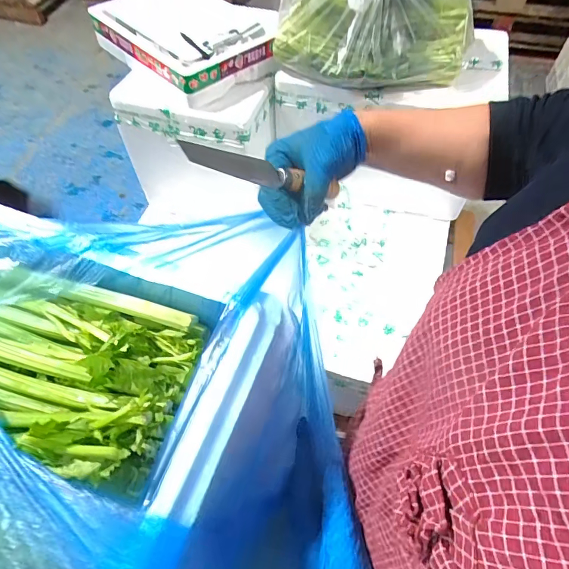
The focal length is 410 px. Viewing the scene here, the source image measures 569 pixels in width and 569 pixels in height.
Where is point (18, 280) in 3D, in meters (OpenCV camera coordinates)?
(-0.241, -0.004, 0.374)

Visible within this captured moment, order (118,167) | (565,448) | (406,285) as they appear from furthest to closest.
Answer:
(118,167), (406,285), (565,448)

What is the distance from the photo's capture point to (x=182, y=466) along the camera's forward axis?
286 mm

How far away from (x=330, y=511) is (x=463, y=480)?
0.644 feet

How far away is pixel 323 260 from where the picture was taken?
1.106 meters

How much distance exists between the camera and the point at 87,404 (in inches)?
13.11

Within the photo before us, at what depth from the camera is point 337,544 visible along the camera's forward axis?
13.94 inches

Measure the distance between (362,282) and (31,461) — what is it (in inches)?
39.78

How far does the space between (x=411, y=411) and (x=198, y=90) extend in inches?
34.13

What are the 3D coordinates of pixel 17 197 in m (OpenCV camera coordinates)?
(-1.219, -0.396, 1.890)

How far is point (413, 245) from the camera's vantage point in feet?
3.816

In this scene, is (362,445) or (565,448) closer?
(565,448)

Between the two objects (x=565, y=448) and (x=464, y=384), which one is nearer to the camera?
(x=565, y=448)

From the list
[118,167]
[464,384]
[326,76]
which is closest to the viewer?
[464,384]

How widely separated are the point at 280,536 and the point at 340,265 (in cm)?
86.6

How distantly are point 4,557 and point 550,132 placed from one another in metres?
0.511

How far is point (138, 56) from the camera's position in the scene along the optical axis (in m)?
0.990

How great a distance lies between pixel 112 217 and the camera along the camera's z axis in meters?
2.149

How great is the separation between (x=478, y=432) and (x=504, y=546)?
4.7cm

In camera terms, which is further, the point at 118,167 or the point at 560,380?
the point at 118,167

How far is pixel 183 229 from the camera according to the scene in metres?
0.406

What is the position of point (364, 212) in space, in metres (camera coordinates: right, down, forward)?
(0.208, -0.190, 1.083)

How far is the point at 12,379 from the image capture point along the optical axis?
0.354 m
